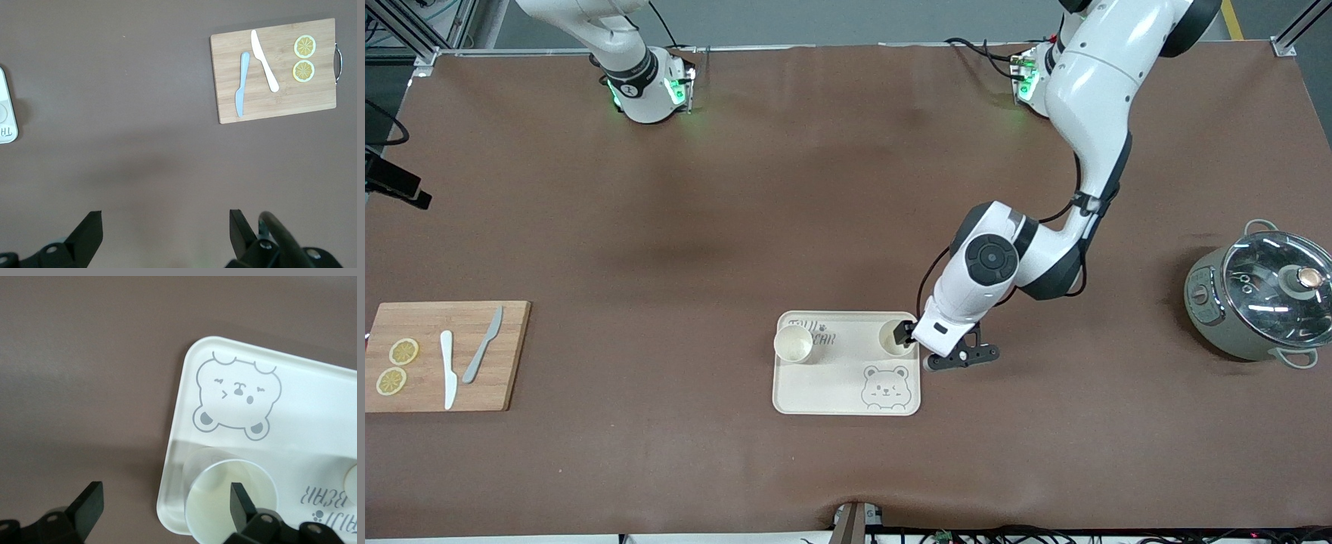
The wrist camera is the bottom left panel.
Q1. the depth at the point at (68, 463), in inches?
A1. approx. 9.1 in

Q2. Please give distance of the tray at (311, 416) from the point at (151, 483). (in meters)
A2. approx. 0.209 m

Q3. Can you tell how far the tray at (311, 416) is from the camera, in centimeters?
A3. approx. 26.1 cm

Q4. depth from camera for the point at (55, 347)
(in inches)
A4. approx. 8.7 in

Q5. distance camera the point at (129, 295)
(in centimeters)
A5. approx. 22.7 cm

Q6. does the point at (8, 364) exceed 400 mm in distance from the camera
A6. no

